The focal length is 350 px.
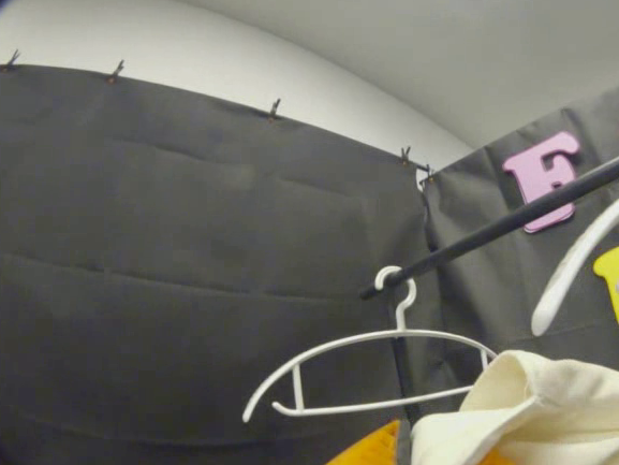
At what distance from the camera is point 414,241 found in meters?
1.16

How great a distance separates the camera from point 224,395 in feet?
2.14

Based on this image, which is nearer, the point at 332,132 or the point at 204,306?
the point at 204,306

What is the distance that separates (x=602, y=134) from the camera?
2.311 ft

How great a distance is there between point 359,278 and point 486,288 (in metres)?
0.37

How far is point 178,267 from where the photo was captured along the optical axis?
757mm

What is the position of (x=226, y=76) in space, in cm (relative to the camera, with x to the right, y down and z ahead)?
(-43.2, -79.7, 142.4)

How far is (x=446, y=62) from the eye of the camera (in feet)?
6.38

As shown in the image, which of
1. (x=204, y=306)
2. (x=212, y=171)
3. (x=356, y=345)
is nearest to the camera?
(x=204, y=306)

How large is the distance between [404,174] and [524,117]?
5.624 ft

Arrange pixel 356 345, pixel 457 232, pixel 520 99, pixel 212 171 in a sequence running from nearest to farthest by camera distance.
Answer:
pixel 356 345 < pixel 212 171 < pixel 457 232 < pixel 520 99

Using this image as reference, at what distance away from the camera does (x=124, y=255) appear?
0.71 metres

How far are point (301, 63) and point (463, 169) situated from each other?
1238 millimetres

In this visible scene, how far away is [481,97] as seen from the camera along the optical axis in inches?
84.90

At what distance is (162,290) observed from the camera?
71.2 cm

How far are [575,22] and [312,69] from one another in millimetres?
1746

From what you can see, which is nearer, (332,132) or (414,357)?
(414,357)

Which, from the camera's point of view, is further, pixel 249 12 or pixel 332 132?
pixel 249 12

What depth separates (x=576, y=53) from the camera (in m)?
1.52

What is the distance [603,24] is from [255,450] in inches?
115.64

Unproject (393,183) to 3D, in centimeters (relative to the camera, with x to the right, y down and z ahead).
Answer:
(32.2, -22.2, 130.3)

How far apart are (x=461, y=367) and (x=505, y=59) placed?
222.7 centimetres

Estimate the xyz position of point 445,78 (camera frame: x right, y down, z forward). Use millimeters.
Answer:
(886, -1263, 2080)
